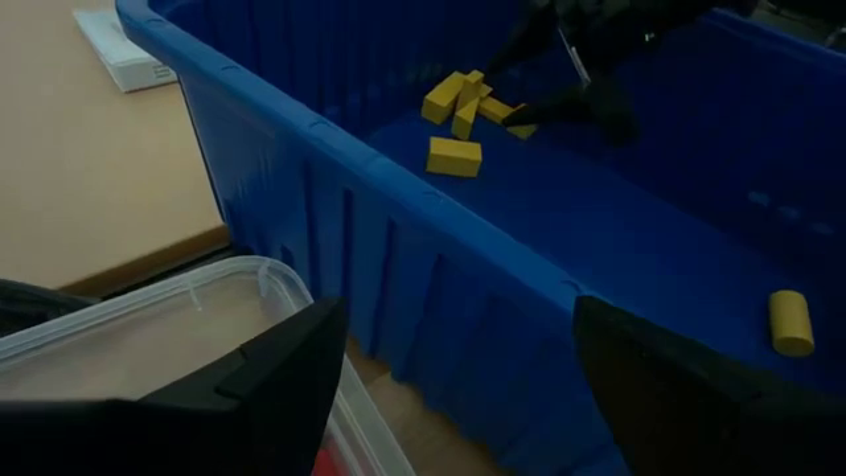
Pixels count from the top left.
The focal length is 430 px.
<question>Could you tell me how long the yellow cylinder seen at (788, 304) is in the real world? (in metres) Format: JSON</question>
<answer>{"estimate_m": 0.066}</answer>
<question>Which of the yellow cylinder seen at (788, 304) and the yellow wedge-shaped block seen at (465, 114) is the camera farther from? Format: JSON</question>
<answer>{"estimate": "yellow wedge-shaped block"}</answer>
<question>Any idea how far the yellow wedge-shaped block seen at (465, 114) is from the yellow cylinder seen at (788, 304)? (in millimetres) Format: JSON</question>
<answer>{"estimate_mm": 391}</answer>
